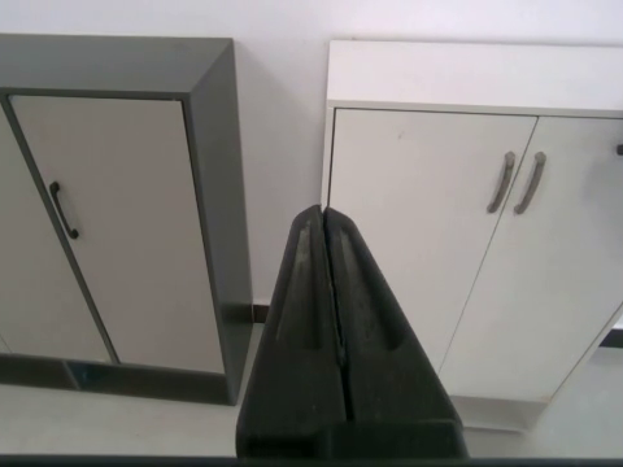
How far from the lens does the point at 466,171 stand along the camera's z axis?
1.901 feet

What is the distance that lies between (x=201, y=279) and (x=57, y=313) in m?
0.333

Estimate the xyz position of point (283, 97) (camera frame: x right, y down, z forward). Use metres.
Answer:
(-0.053, -0.250, 0.802)

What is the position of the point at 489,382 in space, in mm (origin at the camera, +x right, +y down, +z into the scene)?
(355, 298, 885)

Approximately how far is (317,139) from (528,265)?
0.428m

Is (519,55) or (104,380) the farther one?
(104,380)

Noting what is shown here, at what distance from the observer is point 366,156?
22.43 inches

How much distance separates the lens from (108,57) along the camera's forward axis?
2.097 feet

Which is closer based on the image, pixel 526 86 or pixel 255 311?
pixel 526 86

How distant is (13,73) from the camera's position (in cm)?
58.4

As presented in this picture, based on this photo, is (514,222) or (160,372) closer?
(514,222)

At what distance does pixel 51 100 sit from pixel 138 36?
26.0cm

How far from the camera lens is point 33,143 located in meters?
0.583

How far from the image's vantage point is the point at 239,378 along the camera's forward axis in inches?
39.97

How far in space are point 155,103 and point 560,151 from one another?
508 mm

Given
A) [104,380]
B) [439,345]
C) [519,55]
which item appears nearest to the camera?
[519,55]

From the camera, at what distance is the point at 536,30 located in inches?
28.58

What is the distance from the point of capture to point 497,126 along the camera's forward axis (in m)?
0.538

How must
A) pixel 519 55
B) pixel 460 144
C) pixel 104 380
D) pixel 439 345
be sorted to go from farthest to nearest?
1. pixel 104 380
2. pixel 439 345
3. pixel 519 55
4. pixel 460 144

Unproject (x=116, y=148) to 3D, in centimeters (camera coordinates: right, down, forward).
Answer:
(-26.7, -11.6, 57.9)

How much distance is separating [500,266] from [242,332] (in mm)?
604

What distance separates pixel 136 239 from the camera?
680mm

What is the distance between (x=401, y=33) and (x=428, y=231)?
1.113 ft
